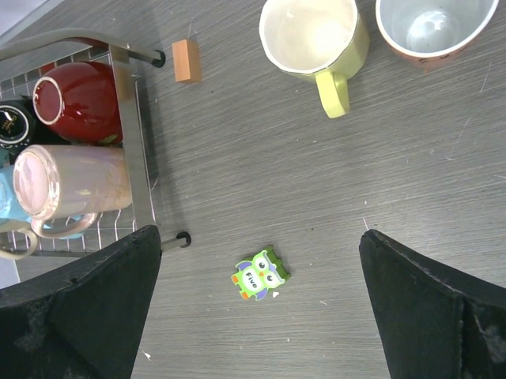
<question>If a tool sits on the right side of the patterned beige cup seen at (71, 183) in the camera's view and pushes it sideways, will the patterned beige cup move away from the gripper?</question>
<answer>yes</answer>
<question>Someone told to hand over the left one of the patterned beige cup and the yellow mug seen at (315, 41), as seen in this photo, gives the patterned beige cup. Was that wrong?</question>
<answer>no</answer>
<question>Starting at the yellow mug seen at (315, 41) in the picture, which direction, right or left, leads horizontally to the red mug seen at (76, 104)?</question>
<answer>left</answer>
<question>A graduated filter darkens the photo progressively toward its bottom edge. Which of the patterned beige cup or the yellow mug seen at (315, 41) gets darkened more?</question>
<answer>the patterned beige cup</answer>
